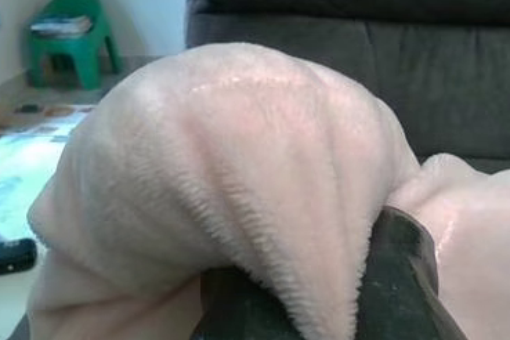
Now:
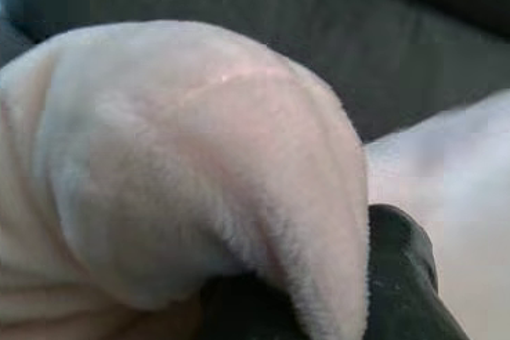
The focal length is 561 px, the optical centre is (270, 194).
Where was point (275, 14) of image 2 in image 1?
[374, 67]
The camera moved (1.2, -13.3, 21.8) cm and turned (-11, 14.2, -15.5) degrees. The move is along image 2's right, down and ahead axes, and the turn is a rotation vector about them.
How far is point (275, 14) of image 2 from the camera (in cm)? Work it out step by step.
Same point in image 1: (374, 67)
Lens distortion: small
With the camera's turn undone = (374, 67) rotated by (11, -14.2, 15.5) degrees = (283, -32)
Parallax in y = -32 - 14 = -46 px
Pixels from centre = -32 - 194 = -226 px
Depth = (focal length * move down - pixels from centre * move ahead) / parallax = (561 * (-13.3) - (-226) * 21.8) / (-46) = (-7461.3 - (-4926.8)) / (-46) = -2534.5 / (-46) = 55.1 cm
